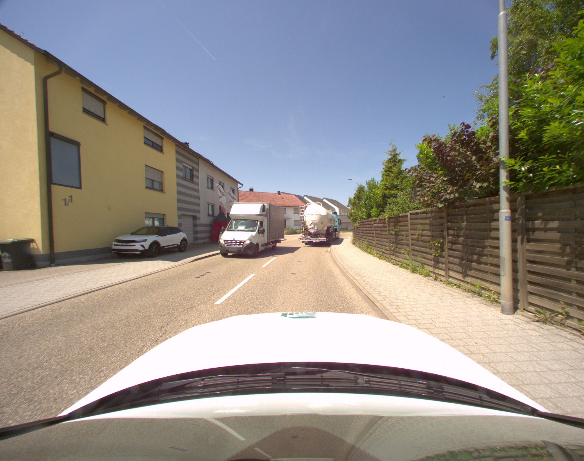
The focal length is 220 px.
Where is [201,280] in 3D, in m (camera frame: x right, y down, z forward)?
(-2.88, 1.52, 6.63)

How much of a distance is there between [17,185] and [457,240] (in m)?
14.3

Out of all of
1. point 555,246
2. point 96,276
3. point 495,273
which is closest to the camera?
point 555,246

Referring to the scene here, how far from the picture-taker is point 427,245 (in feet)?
18.3

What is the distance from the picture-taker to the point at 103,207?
1045cm

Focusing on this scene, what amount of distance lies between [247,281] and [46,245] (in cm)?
806

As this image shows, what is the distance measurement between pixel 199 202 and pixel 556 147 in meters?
21.1

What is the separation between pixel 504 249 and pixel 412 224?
347 cm

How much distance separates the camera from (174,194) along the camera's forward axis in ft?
53.2

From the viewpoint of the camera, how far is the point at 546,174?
9.35 ft

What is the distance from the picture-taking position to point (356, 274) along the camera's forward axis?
6843mm

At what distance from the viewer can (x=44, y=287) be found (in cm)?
546

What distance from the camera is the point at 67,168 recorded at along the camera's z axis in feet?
29.4

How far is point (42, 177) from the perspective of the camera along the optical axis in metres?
8.07

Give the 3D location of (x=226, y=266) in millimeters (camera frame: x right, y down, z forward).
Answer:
(-2865, 1511, 8950)

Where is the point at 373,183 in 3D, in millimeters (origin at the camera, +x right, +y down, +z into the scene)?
(5561, -3251, 15664)

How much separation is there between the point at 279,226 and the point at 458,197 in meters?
13.0

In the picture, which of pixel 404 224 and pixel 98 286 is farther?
pixel 404 224

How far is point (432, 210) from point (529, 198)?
2491 mm

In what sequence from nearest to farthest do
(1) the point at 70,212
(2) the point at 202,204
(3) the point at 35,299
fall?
(3) the point at 35,299, (1) the point at 70,212, (2) the point at 202,204

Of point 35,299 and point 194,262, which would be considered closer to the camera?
point 35,299

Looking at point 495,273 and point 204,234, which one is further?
point 204,234

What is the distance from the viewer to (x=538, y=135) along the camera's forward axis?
2516 mm
